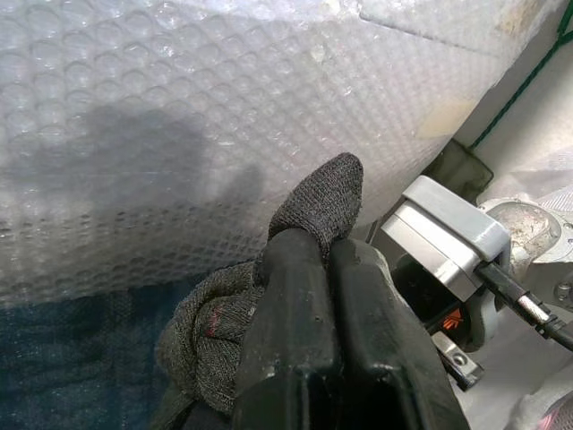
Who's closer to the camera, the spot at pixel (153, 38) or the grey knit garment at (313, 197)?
grey knit garment at (313, 197)
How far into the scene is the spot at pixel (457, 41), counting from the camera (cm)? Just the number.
21.3
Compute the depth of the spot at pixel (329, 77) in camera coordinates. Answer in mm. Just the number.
176
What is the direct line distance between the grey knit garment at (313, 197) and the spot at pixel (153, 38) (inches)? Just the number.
3.1
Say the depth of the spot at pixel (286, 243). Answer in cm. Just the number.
8.8
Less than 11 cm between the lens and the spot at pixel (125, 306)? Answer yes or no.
No
